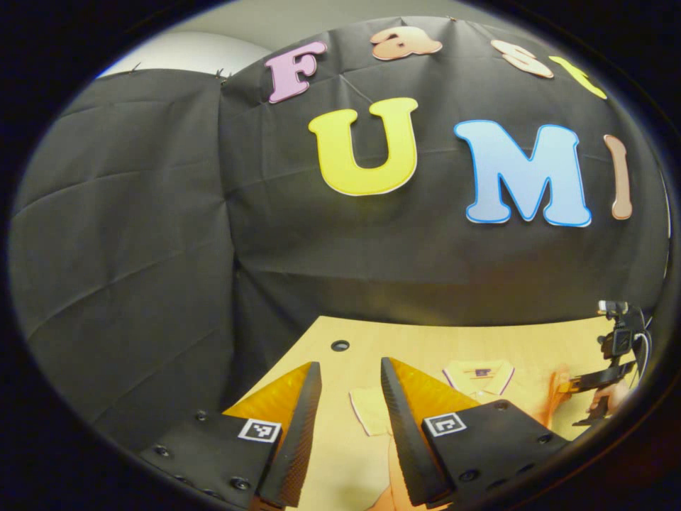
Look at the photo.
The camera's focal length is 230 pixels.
(1) How far is the point at x=520, y=328 from where the picture was taken?
A: 83.0 cm
B: 53.3 cm
Solution: B
(2) Please verify whether the lens is less than 20 cm from the collar at x=479, y=376.
A: No
B: Yes
Solution: A
(3) I need to know: is the point at x=452, y=248 nearer the camera than the point at x=326, y=329 is?
A: No
B: Yes
Solution: B
(4) Determine whether the point at x=239, y=133 is positioned farther from the camera than the tabletop at x=340, y=345.
A: No
B: Yes
Solution: B
(5) The point at x=479, y=332 is it farther from camera than the point at x=340, y=113?
A: Yes
B: No
Solution: B
(6) Is the point at x=348, y=257 out past 100 cm from the camera?
A: Yes
B: No
Solution: B
(7) how far apart the tabletop at x=340, y=345 and the collar at x=479, y=376
A: 20.1 cm
B: 43.0 cm
Solution: B
